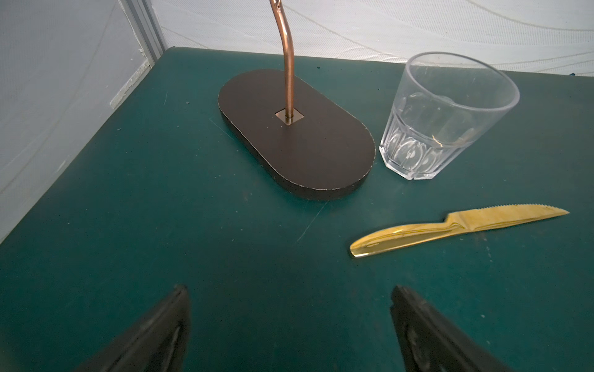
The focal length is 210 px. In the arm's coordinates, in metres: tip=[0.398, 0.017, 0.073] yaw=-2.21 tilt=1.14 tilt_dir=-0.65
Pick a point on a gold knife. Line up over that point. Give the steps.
Gold knife: at (457, 228)
Where the gripper would land: (292, 319)
Error right in the picture: about 0.146 m
Error up in the picture: about 0.065 m
Picture right, in the arm's axes = (cos(yaw), sin(yaw)) = (cos(-2.21), sin(-2.21)) = (-0.597, -0.803)
Picture up, in the arm's axes = (-sin(yaw), cos(yaw)) = (0.803, -0.597)
Move = error right * picture right + error up * picture up = 0.146 * (-0.597, -0.803) + 0.065 * (0.803, -0.597) = (-0.035, -0.156) m
Goal = tip + move = (0.398, 0.017) + (-0.035, -0.156) = (0.363, -0.139) m
Distance to move = sqrt((-0.035)^2 + (-0.156)^2) = 0.160 m
Lined up before moving (within 0.02 m)? 0.160 >= 0.02, so no
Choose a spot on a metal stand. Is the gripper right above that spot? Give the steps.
Metal stand: at (296, 144)
Where the gripper would land: (292, 319)
Error right in the picture: about 0.002 m
Error up in the picture: about 0.143 m
Picture right, in the arm's axes = (cos(yaw), sin(yaw)) = (cos(-2.21), sin(-2.21)) = (-0.597, -0.803)
Picture up, in the arm's axes = (-sin(yaw), cos(yaw)) = (0.803, -0.597)
Move = error right * picture right + error up * picture up = 0.002 * (-0.597, -0.803) + 0.143 * (0.803, -0.597) = (0.114, -0.087) m
Goal = tip + move = (0.398, 0.017) + (0.114, -0.087) = (0.512, -0.070) m
Distance to move = sqrt(0.114^2 + (-0.087)^2) = 0.143 m
Lined up (within 0.02 m)? 0.143 >= 0.02, so no
